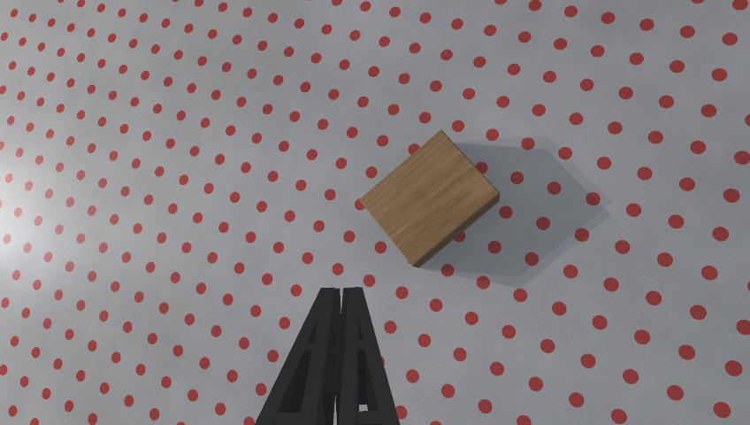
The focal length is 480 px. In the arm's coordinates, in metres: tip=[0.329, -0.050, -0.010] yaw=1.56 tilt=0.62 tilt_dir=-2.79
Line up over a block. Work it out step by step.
Block: at (430, 199)
Spot straight below the gripper: (398, 298)
Error right in the image ≈ 0.019 m
Error up in the image ≈ 0.040 m
Image right, in the arm's axes = (cos(yaw), sin(yaw)) = (cos(1.56), sin(1.56)) = (0.011, 1.000)
Image up, in the arm's axes = (-sin(yaw), cos(yaw)) = (-1.000, 0.011)
Move = error right × image right + error up × image up = 0.019 × (0.011, 1.000) + 0.040 × (-1.000, 0.011) = (-0.040, 0.019) m
Goal = tip + move = (0.329, -0.050) + (-0.040, 0.019) = (0.289, -0.031) m
Distance to move = √((-0.040)² + 0.019²) = 0.044 m
Lined up before moving (within 0.02 m)? 0.044 ≥ 0.02, so no
